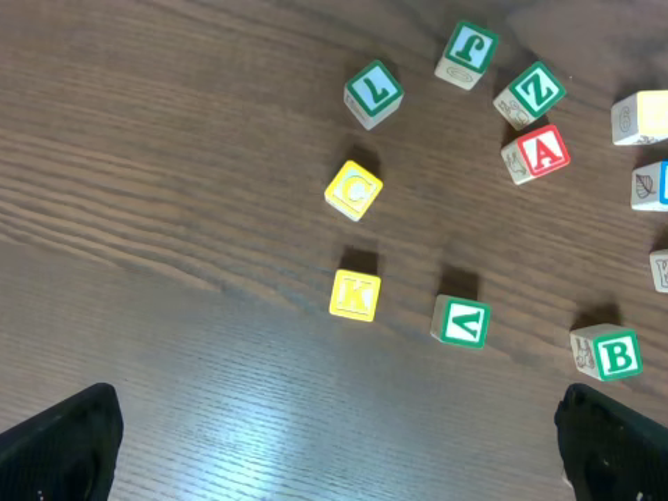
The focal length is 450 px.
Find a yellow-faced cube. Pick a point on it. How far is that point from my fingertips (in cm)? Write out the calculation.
Where the fingertips would meet: pixel (329, 411), depth ≈ 9.5 cm
Yellow-faced cube: pixel (354, 188), depth ≈ 30.3 cm
Ahead = object depth - fingertip depth = 30.3 - 9.5 = 20.8 cm
Right of the fingertips ≈ 1.4 cm
Down from the fingertips ≈ -7.6 cm
Straight-line distance = √(ahead² + right² + down²) = √(20.8² + 1.4² + (-7.6)²) = 22.2 cm
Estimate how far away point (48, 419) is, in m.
0.078
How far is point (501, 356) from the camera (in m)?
0.332
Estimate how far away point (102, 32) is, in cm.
33.7
